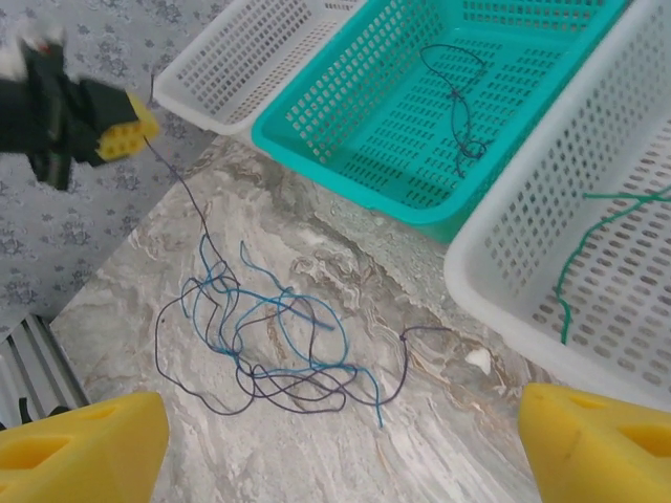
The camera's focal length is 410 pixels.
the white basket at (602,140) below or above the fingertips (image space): Above
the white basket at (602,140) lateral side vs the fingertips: Right
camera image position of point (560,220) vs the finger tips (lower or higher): Higher
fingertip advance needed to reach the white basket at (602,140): 26.5 cm
